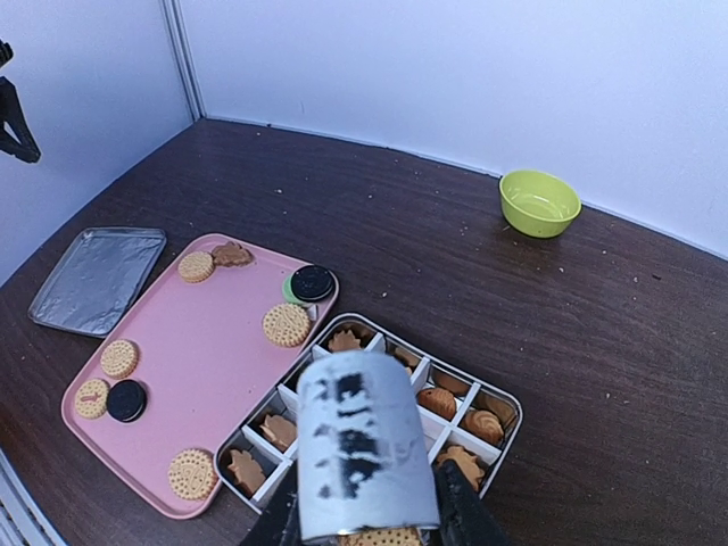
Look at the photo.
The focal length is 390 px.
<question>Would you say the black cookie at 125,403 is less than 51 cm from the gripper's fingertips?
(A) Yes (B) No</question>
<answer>(A)</answer>
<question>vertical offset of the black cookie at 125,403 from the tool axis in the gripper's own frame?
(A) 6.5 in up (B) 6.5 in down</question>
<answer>(B)</answer>
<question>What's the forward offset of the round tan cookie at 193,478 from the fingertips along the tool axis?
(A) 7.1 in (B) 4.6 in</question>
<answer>(B)</answer>
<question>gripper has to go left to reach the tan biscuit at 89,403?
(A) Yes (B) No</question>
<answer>(A)</answer>
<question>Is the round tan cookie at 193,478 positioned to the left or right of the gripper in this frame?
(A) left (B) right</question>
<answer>(A)</answer>
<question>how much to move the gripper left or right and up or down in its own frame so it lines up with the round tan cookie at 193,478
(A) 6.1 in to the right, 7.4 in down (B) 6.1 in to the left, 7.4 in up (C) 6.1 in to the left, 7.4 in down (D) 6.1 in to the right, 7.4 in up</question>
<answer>(C)</answer>
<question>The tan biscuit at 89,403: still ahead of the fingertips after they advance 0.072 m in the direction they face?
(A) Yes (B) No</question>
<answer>(A)</answer>
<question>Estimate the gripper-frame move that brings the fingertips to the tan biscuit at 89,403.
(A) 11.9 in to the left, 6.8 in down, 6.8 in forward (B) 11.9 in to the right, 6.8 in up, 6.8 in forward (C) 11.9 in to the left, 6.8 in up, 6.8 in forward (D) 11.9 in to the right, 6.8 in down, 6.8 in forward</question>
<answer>(A)</answer>
